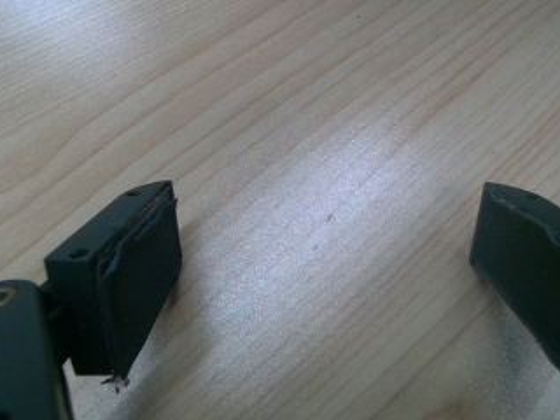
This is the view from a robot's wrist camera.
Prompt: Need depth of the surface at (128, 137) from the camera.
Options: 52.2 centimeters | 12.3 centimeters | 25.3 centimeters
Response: 12.3 centimeters

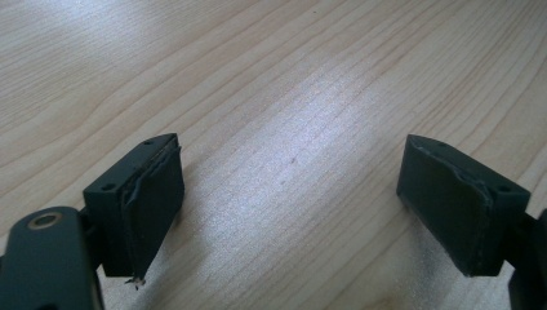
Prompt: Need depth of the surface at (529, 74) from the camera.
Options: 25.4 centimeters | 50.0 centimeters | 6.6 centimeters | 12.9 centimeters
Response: 12.9 centimeters

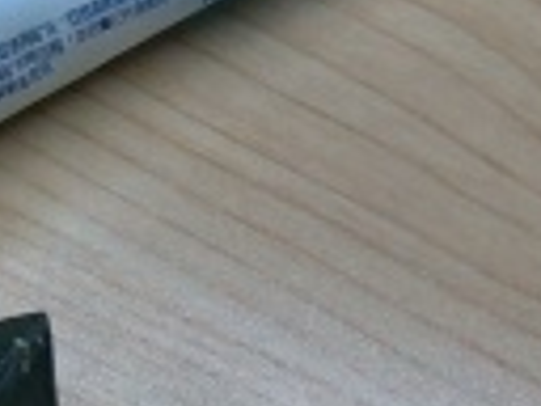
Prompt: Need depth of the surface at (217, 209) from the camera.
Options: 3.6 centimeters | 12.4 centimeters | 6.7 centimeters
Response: 12.4 centimeters

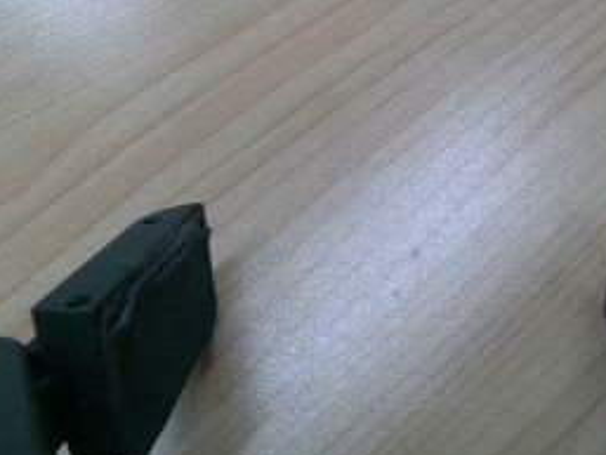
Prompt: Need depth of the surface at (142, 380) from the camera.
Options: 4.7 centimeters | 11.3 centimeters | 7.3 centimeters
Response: 7.3 centimeters

